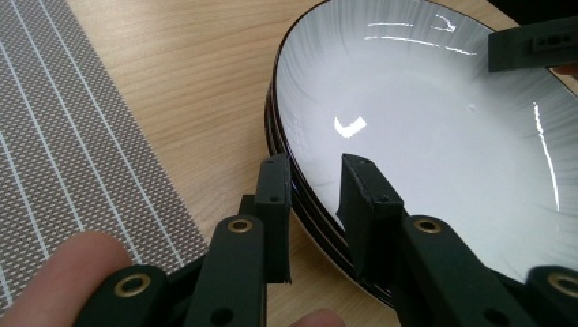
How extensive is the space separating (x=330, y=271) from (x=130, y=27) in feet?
0.60

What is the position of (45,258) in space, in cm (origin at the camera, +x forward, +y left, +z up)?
(10.6, 8.8, -3.4)

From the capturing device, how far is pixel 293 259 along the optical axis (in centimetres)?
13.3

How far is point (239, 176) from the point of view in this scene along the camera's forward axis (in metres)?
0.15

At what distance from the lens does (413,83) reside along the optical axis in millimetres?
192

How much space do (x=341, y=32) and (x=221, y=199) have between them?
0.381ft

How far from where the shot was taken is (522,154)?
0.18 m

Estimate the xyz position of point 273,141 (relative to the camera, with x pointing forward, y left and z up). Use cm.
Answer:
(11.0, 0.6, 0.8)

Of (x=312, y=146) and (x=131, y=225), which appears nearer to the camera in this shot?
(x=131, y=225)

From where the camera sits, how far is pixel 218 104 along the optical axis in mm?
170

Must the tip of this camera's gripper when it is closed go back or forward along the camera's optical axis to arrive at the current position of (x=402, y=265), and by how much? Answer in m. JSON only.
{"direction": "back", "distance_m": 0.050}

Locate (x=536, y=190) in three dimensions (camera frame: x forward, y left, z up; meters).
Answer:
(0.171, -0.144, -0.015)

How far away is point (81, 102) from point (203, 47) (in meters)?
0.08

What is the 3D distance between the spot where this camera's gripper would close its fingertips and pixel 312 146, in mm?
36

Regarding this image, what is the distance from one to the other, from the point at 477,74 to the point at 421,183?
86 mm

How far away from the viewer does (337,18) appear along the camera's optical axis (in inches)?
6.53

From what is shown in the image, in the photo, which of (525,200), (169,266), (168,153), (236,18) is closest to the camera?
(169,266)

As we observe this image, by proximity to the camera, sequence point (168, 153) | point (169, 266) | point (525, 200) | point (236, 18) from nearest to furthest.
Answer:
point (169, 266) < point (168, 153) < point (525, 200) < point (236, 18)

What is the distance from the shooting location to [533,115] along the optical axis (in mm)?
180

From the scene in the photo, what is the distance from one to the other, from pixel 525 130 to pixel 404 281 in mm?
177

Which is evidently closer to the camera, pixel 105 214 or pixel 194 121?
pixel 105 214

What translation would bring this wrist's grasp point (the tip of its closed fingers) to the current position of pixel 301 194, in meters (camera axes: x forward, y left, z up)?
(-0.017, 0.005, -0.002)

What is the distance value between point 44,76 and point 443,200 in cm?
21.7

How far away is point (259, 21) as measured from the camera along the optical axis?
8.89 inches

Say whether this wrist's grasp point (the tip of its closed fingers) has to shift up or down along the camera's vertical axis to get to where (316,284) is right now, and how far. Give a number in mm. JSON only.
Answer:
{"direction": "down", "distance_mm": 45}

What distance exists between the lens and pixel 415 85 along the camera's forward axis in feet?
0.63

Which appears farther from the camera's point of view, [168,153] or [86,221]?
[168,153]
